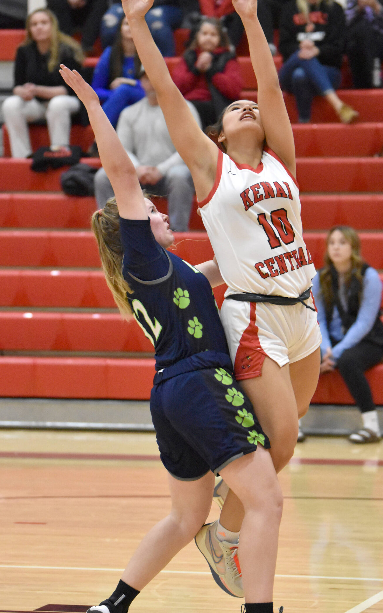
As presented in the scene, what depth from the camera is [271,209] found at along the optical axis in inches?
210

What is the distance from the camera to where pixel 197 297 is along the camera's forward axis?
5.17m

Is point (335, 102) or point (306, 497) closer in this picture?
point (306, 497)

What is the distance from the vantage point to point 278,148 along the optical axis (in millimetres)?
5632

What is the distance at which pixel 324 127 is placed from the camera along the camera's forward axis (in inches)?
628

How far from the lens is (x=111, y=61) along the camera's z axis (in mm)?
16392

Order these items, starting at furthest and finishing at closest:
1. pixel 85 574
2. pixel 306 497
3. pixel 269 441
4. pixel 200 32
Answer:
pixel 200 32
pixel 306 497
pixel 85 574
pixel 269 441

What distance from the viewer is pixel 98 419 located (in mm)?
12915

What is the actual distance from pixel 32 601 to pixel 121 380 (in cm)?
681

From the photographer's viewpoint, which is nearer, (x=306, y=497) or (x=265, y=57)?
(x=265, y=57)

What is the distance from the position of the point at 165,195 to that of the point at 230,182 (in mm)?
8800

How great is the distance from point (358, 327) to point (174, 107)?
7156 millimetres

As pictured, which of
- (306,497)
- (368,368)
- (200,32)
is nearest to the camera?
(306,497)

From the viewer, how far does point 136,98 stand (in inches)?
622

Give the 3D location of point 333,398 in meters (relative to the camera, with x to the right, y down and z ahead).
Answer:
(1.01, 0.65, 12.42)

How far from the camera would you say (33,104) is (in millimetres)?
16491

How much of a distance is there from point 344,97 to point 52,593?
11.0m

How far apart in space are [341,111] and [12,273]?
3639 mm

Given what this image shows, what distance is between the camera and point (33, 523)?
814cm

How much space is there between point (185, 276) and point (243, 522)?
2.49ft

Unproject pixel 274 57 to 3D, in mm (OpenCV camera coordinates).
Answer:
(837, -2528, 17698)

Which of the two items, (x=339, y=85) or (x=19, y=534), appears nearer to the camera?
(x=19, y=534)

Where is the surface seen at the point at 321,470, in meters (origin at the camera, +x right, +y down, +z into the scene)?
(0.76, 0.96, 10.27)
